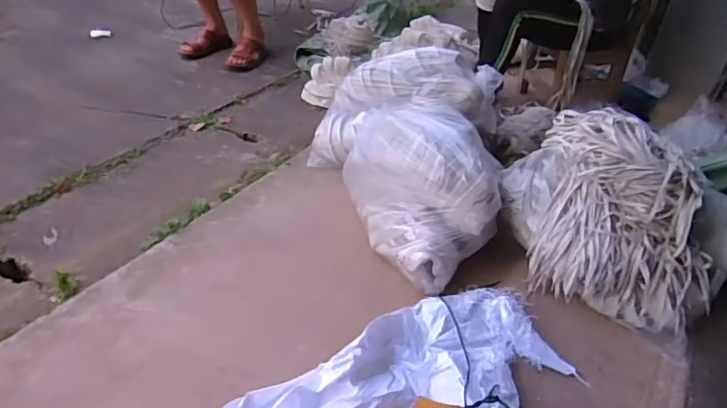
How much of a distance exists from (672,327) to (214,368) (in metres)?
0.960

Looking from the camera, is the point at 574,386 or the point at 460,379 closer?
the point at 460,379

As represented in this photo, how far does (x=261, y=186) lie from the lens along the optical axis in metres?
1.663

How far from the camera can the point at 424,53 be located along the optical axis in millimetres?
1659

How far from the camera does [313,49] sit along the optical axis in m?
2.554

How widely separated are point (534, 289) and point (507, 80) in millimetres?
1326

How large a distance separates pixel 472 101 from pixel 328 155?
1.539 ft

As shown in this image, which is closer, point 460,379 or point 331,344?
point 460,379

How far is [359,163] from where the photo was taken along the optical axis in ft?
4.875

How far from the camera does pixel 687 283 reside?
1.227m

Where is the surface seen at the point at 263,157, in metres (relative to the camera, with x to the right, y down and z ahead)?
(-0.323, -0.151, 1.841)

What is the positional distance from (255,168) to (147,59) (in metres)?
1.166

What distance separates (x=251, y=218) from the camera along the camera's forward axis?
1540 mm

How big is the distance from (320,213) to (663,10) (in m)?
1.757

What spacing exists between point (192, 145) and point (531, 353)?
1280 millimetres

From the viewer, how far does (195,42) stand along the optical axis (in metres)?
2.543

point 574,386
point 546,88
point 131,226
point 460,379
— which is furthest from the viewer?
point 546,88

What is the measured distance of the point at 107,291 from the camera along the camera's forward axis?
4.217 ft

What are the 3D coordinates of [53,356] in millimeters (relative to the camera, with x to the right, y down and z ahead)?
(-610, 300, 1142)

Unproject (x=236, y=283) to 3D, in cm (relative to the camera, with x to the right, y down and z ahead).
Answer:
(-28.9, 18.1, 130.5)

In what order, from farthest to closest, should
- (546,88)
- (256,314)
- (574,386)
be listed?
(546,88), (256,314), (574,386)

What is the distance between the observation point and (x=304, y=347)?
3.863ft
